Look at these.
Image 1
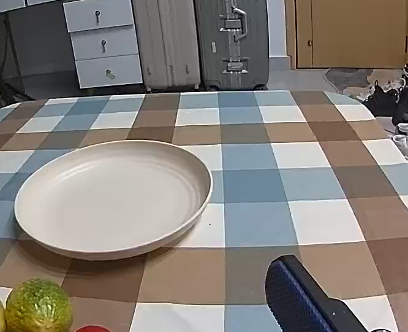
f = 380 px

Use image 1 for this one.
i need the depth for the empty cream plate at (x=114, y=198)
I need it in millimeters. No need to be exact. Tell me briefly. The camera is 382 mm from the empty cream plate at (x=114, y=198).
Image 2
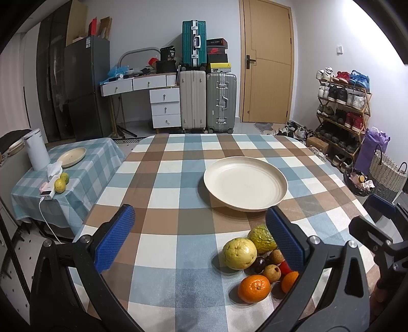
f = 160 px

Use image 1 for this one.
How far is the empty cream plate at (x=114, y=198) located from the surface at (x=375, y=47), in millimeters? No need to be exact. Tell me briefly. 2428 mm
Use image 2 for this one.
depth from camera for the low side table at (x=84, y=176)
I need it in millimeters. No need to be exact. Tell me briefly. Maybe 550 mm.
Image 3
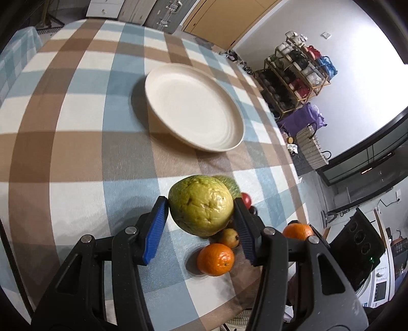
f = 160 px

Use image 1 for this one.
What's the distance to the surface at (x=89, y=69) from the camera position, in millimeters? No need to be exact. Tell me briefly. Looks like 1842 mm.
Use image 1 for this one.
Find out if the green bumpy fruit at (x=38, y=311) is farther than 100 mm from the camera yes
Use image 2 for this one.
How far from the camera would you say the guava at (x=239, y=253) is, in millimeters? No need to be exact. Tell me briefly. The camera is 170 mm from the guava at (x=239, y=253).
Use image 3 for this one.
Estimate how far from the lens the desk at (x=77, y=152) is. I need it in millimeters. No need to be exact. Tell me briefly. About 136 mm.
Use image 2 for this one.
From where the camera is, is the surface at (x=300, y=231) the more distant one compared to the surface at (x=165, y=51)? no
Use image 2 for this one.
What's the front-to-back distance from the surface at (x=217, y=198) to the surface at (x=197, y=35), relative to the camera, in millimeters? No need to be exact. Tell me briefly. The surface at (x=197, y=35) sits 1058 mm further back.
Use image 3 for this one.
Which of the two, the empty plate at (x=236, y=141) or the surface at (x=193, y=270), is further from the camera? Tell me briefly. The empty plate at (x=236, y=141) is farther.
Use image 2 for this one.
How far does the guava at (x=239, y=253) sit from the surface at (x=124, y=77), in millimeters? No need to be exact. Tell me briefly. About 2015 mm.
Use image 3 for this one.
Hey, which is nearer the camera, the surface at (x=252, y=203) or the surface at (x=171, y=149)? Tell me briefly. Going with the surface at (x=171, y=149).
